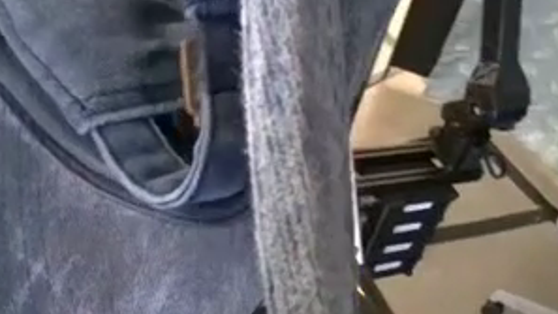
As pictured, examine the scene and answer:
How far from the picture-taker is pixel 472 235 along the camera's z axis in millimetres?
2133

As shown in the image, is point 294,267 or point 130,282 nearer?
point 294,267

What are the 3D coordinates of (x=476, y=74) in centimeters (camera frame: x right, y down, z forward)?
(26.1, -10.8, 81.7)

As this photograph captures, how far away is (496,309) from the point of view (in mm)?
1823

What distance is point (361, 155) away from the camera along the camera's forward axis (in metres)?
0.867

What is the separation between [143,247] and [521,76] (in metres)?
0.746

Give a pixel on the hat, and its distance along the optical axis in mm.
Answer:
(89, 247), 161 mm

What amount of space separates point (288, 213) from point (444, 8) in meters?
2.655

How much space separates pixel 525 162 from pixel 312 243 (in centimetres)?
273.9

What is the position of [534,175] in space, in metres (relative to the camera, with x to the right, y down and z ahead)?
(1.064, 0.080, 2.533)

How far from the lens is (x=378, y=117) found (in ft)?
8.366

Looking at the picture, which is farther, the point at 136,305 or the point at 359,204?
the point at 359,204

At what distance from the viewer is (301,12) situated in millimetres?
70

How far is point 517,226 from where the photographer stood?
2238mm

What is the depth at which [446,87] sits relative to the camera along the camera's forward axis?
272.6 centimetres

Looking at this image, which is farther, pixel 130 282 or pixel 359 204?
pixel 359 204

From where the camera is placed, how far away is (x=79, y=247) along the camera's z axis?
0.529 feet

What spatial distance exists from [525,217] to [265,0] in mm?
2420
